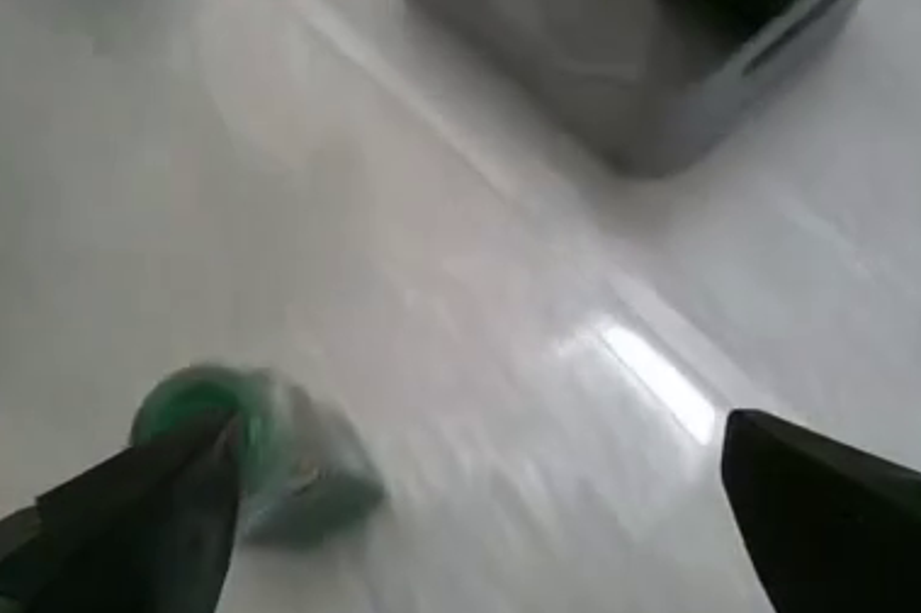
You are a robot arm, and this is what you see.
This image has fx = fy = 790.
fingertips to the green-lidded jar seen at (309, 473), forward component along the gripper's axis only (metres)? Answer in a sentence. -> Counting only the direction the gripper points, the green-lidded jar seen at (309, 473) is ahead of the jaw tips by 0.106 m.
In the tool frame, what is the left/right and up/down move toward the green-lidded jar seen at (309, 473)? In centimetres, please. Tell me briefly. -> Move 4.2 cm left and 7.4 cm down.
